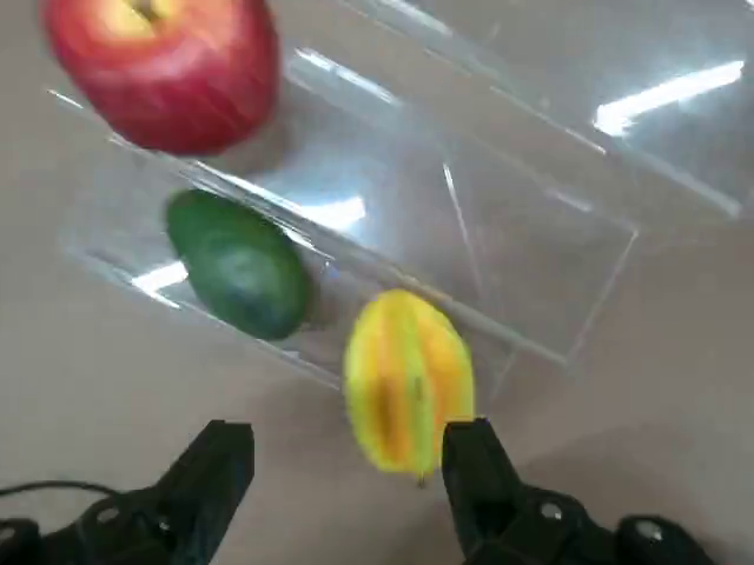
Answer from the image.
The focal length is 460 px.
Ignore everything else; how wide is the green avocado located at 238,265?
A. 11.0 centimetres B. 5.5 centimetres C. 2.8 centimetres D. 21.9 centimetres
B.
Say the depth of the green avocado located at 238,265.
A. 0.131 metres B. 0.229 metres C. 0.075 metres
B.
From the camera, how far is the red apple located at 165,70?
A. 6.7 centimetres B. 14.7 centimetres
B.
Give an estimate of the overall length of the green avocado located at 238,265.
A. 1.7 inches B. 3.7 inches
B.
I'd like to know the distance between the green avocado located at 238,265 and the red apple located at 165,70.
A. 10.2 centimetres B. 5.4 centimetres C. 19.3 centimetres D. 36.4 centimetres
A.
